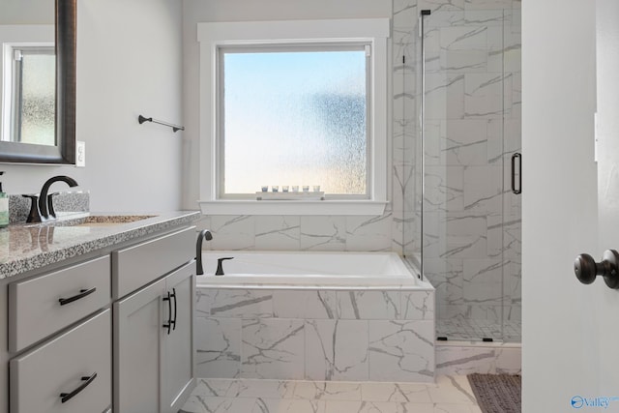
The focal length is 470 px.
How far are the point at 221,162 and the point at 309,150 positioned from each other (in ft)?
2.25

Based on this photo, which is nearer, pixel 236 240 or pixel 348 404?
pixel 348 404

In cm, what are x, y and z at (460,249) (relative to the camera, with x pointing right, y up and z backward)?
(96, -27, -296)

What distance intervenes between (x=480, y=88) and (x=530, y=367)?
2.11 m

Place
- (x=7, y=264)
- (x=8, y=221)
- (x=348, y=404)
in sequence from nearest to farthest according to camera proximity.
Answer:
(x=7, y=264) → (x=8, y=221) → (x=348, y=404)

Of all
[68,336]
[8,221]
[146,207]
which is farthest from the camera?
[146,207]

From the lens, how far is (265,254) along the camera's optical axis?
3332 mm

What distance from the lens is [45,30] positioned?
1.88 m

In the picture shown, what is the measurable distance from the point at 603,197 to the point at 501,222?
2.29 meters

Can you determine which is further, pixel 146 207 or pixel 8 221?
pixel 146 207

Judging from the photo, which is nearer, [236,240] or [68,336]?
[68,336]

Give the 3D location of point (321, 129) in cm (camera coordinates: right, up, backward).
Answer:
(9, 59, -354)

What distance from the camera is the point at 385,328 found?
236 cm

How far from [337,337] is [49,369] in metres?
1.58

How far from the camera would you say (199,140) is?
138 inches

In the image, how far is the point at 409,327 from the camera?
2.36 m

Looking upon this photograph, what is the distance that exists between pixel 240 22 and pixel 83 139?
5.57 ft

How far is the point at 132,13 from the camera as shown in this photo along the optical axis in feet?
8.82

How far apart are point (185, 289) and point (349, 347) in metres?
0.93

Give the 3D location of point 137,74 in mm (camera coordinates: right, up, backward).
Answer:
(-1013, 776, -2752)

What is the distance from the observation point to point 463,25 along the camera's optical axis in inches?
116

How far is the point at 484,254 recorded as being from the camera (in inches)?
115

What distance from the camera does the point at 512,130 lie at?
2875 mm
